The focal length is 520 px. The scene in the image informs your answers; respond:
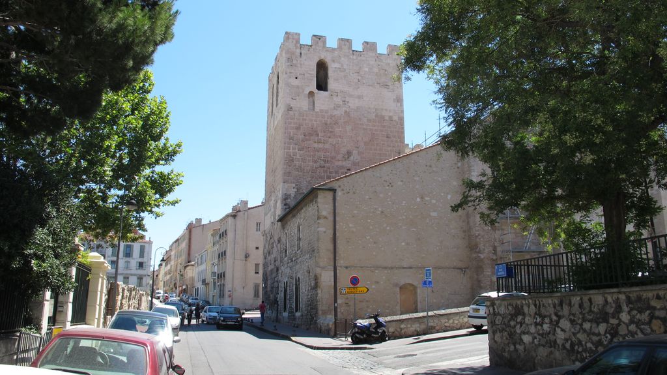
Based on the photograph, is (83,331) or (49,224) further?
(49,224)

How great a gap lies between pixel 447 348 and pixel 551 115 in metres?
8.51

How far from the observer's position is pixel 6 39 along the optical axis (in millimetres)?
10320

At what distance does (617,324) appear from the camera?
863cm

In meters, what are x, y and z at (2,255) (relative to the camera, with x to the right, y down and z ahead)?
(-5.98, 1.23, 9.35)

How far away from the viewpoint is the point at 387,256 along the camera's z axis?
2556 centimetres

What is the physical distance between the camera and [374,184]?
26.4m

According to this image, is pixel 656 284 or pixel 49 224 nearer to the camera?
pixel 656 284

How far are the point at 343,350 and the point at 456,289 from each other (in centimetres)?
964

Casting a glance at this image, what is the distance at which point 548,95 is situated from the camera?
9859mm

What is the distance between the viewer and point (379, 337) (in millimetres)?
19391

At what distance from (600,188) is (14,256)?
37.2 feet

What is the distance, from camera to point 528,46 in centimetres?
1039

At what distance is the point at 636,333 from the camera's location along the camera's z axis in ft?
26.9

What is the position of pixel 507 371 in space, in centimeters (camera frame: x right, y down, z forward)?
(371, 393, 1108)

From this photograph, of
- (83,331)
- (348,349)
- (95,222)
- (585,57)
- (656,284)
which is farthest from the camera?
(95,222)

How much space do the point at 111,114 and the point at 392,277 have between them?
48.2ft

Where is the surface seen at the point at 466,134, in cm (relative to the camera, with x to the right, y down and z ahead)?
(306, -123, 1198)

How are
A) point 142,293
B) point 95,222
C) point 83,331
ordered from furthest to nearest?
1. point 142,293
2. point 95,222
3. point 83,331

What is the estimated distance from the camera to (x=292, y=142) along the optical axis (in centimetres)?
3447

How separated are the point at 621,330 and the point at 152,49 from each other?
379 inches

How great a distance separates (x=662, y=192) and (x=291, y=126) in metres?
21.4

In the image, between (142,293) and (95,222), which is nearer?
(95,222)
